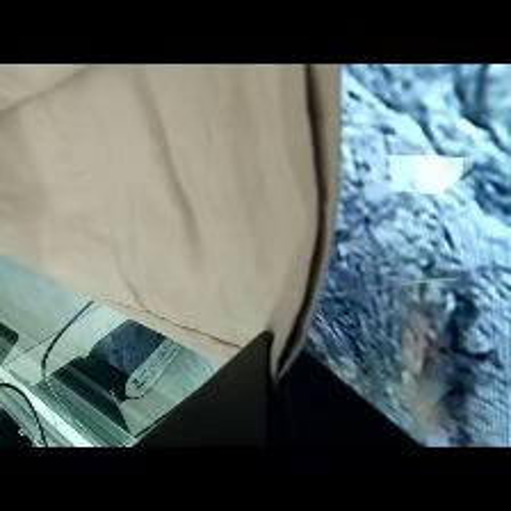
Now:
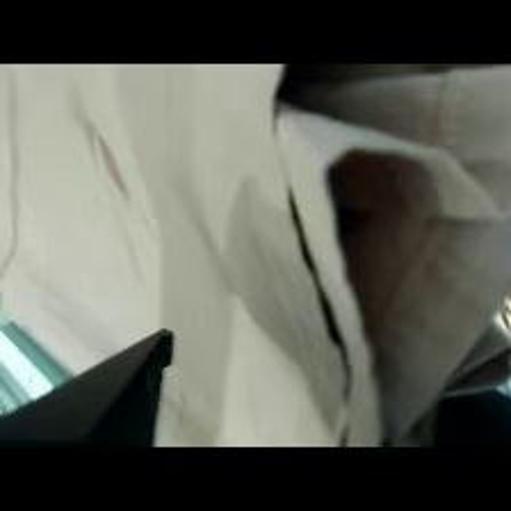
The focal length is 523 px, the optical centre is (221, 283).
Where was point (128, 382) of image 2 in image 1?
on the gripper
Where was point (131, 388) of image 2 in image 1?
on the gripper
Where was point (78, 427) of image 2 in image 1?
on the gripper
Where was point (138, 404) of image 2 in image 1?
on the gripper
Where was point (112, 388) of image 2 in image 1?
on the gripper
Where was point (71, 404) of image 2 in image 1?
on the gripper
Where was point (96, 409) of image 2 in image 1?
on the gripper
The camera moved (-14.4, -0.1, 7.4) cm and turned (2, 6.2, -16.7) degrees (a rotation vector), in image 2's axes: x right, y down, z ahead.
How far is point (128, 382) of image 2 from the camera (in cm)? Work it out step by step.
Match in image 1: it moves with the camera, so can't triangulate
Depth ≈ 13.3 cm
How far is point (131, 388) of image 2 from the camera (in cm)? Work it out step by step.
Match in image 1: it moves with the camera, so can't triangulate
Depth ≈ 13.5 cm
